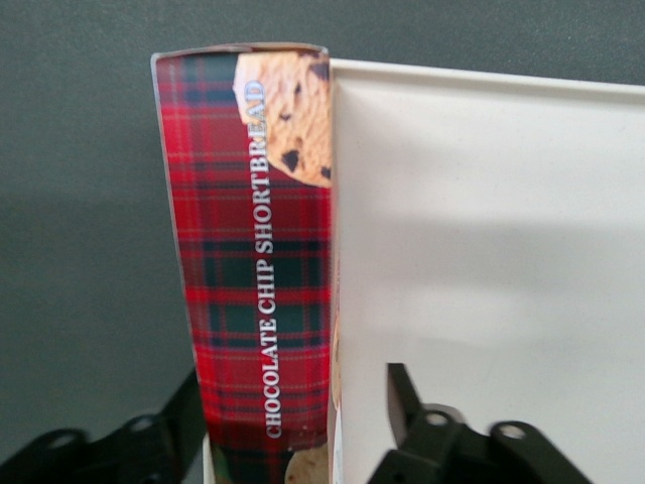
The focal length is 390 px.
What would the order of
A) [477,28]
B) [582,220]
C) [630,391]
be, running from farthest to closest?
[630,391], [582,220], [477,28]

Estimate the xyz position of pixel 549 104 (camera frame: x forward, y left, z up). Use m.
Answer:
(0.167, -0.096, 0.061)

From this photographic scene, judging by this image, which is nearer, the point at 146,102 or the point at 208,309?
the point at 208,309

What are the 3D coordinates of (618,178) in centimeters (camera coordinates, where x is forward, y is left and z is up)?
(17.5, -13.2, 3.1)

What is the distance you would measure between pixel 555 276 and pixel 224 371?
0.16 meters

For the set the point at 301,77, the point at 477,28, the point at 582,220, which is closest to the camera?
the point at 301,77

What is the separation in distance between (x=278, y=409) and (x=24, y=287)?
0.482 feet

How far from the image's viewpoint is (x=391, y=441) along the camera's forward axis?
0.21 m

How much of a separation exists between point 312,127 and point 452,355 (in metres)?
0.15

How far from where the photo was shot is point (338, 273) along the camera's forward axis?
18.5 centimetres

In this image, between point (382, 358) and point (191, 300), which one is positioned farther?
point (382, 358)

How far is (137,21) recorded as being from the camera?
0.15m

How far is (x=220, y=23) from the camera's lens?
0.15 m

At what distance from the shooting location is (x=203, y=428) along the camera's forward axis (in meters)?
0.14

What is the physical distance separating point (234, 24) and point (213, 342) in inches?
4.83

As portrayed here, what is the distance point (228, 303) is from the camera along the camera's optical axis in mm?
115

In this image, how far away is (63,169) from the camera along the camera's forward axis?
0.557 ft

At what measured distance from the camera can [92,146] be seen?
0.548 ft

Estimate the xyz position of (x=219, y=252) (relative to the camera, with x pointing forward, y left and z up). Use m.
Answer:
(0.112, 0.030, -0.002)

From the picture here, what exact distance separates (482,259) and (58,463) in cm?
17.2

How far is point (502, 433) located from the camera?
10.0 centimetres

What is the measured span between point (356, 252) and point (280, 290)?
7.5 centimetres

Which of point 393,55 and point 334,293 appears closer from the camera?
point 393,55
